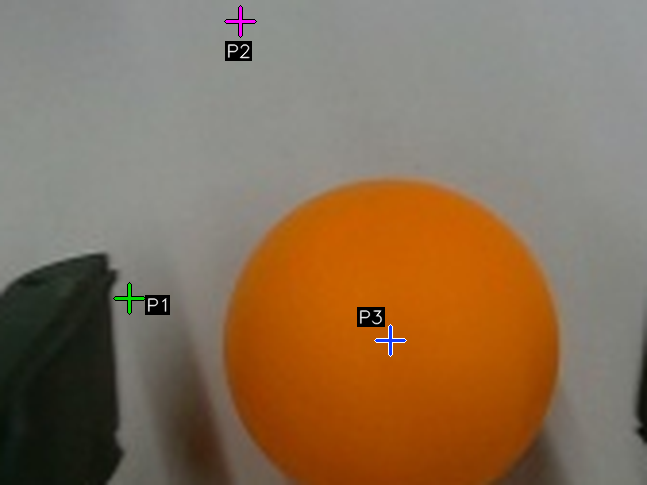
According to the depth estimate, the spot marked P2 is 13.9 cm from the camera.
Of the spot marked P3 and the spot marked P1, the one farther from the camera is the spot marked P1.
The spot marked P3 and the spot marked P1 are 4.8 cm apart.
